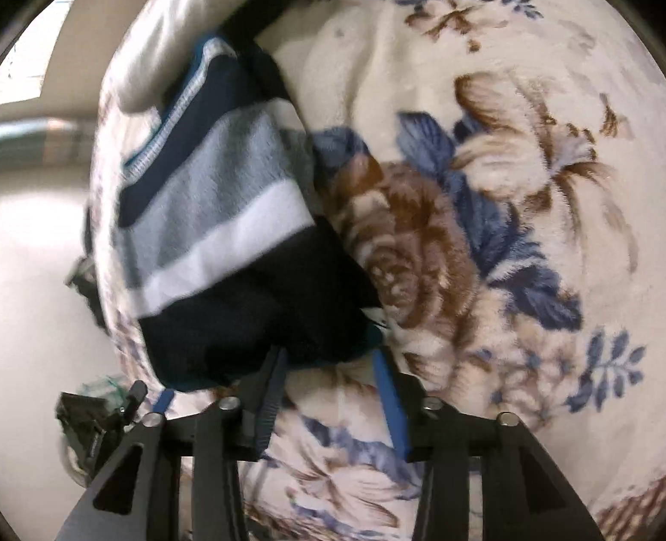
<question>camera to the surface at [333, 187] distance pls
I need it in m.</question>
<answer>0.219 m</answer>
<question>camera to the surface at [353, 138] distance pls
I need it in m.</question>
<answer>0.206 m</answer>
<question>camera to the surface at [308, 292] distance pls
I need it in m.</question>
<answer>0.170 m</answer>
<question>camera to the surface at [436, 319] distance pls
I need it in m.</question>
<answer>0.182 m</answer>
